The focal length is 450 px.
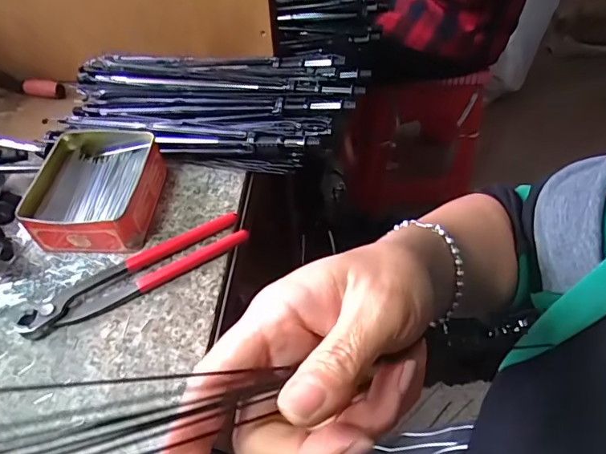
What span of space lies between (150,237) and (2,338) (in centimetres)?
14.2

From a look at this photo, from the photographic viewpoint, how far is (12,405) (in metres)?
0.349

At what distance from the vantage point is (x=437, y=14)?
0.896m

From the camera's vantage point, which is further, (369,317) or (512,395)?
(512,395)

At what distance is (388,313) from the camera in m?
0.165

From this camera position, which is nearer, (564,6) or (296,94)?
(296,94)

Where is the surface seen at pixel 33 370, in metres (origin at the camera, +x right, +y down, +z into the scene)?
(-0.210, 0.113, 0.364)

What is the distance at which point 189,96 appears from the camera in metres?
0.516

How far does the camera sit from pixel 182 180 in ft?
1.605

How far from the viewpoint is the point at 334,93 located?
499 mm

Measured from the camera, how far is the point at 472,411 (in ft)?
3.535

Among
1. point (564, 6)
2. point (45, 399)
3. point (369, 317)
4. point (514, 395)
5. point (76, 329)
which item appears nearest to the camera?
point (369, 317)

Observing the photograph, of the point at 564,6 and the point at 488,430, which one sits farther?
the point at 564,6

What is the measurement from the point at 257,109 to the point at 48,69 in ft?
1.110

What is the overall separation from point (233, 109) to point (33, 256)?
0.243 meters

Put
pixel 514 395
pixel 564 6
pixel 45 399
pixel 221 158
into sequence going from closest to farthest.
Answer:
pixel 514 395
pixel 45 399
pixel 221 158
pixel 564 6

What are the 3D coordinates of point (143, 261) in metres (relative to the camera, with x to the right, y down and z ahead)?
(-0.144, 0.031, 0.419)

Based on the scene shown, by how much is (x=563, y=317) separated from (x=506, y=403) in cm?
8.3

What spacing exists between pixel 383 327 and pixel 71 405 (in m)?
0.288

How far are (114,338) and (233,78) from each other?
30.2 centimetres

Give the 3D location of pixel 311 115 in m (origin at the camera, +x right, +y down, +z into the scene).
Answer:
(0.010, -0.120, 0.489)

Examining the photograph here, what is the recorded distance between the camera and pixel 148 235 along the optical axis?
1.459ft

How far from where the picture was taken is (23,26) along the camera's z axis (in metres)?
0.593
